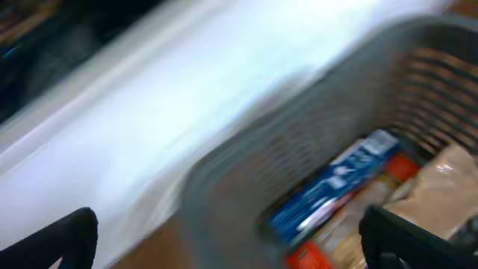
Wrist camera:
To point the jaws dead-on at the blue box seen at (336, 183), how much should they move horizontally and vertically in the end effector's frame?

16.7 cm to the right; 18.8 cm down.

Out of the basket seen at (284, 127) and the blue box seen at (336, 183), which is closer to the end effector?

The basket.

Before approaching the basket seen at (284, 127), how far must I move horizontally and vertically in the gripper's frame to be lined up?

6.0 cm to the right; 6.3 cm down.

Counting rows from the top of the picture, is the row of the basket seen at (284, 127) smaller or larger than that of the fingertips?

Smaller.

